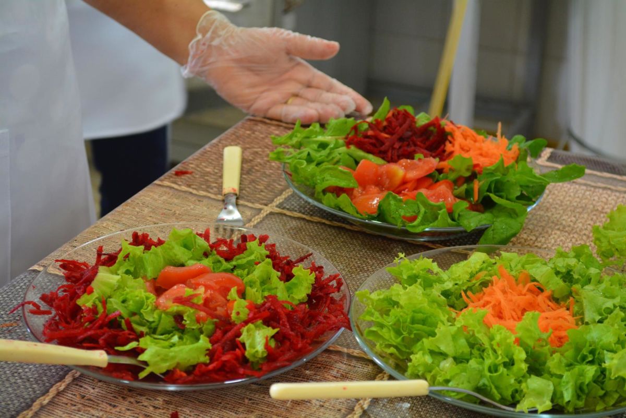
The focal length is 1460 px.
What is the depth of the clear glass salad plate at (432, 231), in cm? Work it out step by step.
Endpoints: (283, 177), (539, 203)
Actual size ~ 22.9 cm
Size in the image = sqrt((539 - 283)**2 + (203 - 177)**2) = 257 px
Distance from the camera = focal length * actual size / size in the image = 1460 * 22.9 / 257 = 130.1 cm
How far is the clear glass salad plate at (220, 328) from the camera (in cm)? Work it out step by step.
Endpoints: (22, 305), (350, 305)
Actual size ~ 26.2 cm
Size in the image = 350 - 22 = 328 px
Distance from the camera = focal length * actual size / size in the image = 1460 * 26.2 / 328 = 116.6 cm
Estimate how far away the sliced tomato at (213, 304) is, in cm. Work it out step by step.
Endpoints: (214, 290), (214, 317)
Actual size ~ 2.1 cm
Size in the image = 317 - 290 = 27 px
Distance from the camera = focal length * actual size / size in the image = 1460 * 2.1 / 27 = 113.6 cm
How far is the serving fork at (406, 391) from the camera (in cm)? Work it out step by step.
Endpoints: (269, 393), (499, 403)
Actual size ~ 16.1 cm
Size in the image = sqrt((499 - 269)**2 + (403 - 393)**2) = 230 px
Distance from the camera = focal length * actual size / size in the image = 1460 * 16.1 / 230 = 102.2 cm
